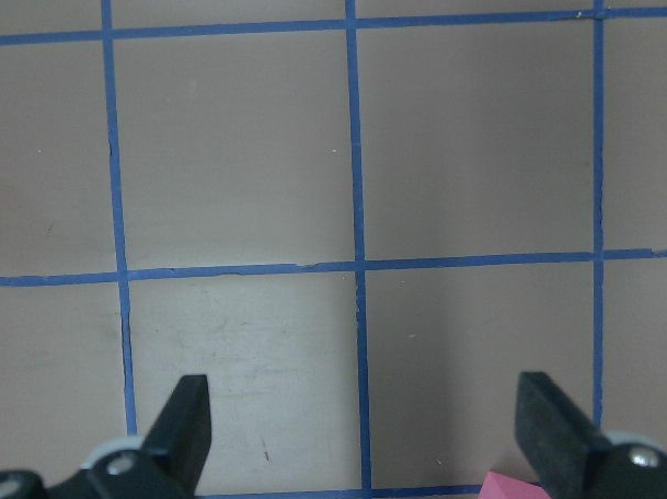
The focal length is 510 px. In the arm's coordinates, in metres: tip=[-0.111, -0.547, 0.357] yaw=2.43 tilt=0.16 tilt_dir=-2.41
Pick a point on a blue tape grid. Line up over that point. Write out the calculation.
Blue tape grid: pixel (446, 262)
Where the gripper would land: (338, 283)
Error right in the image ≈ 0.108 m
Error up in the image ≈ 0.020 m
Image right, in the arm's axes = (cos(yaw), sin(yaw)) = (cos(2.43), sin(2.43)) = (-0.757, 0.653)
Image up, in the arm's axes = (-sin(yaw), cos(yaw)) = (-0.653, -0.757)
Move = error right · image right + error up · image up = 0.108 · (-0.757, 0.653) + 0.020 · (-0.653, -0.757) = (-0.095, 0.055) m
Goal = tip + move = (-0.111, -0.547) + (-0.095, 0.055) = (-0.206, -0.492) m
Distance to move = √((-0.095)² + 0.055²) = 0.110 m
Already lined up (within 0.02 m)? 0.110 ≥ 0.02, so no
